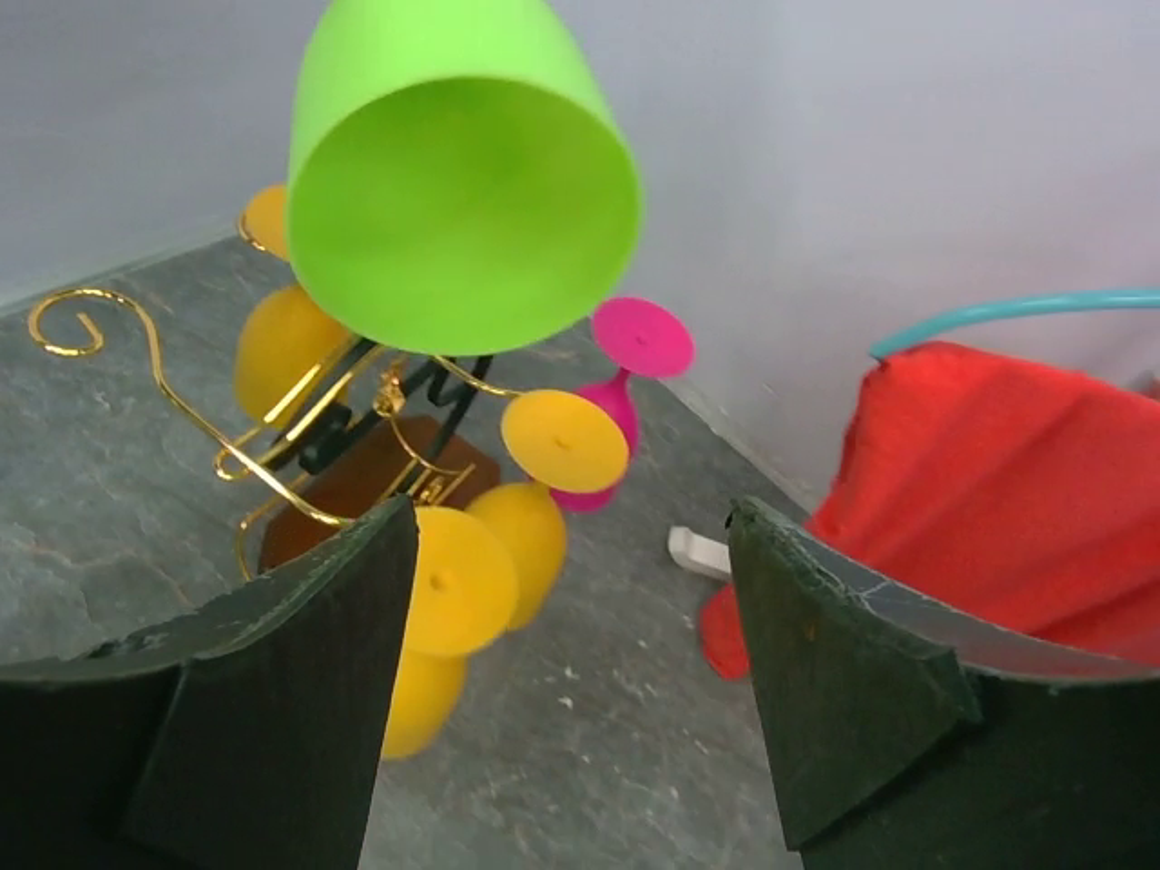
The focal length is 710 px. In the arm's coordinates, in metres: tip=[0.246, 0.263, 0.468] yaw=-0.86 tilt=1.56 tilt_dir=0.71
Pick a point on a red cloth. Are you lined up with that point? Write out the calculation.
Red cloth: at (997, 488)
Going straight down, the gripper lands at: (395, 846)
Offset right in the image ≈ 0.311 m
Offset up in the image ≈ 0.162 m
Image right, in the arm's axes = (cos(yaw), sin(yaw)) = (cos(-0.86), sin(-0.86)) = (0.652, -0.758)
Image up, in the arm's axes = (-sin(yaw), cos(yaw)) = (0.758, 0.652)
Move = offset right × image right + offset up × image up = 0.311 × (0.652, -0.758) + 0.162 × (0.758, 0.652) = (0.326, -0.130) m
Goal = tip + move = (0.246, 0.263) + (0.326, -0.130) = (0.572, 0.133) m
Distance to move = √(0.326² + (-0.130)²) = 0.351 m
Lined up (within 0.02 m)? 0.351 ≥ 0.02, so no
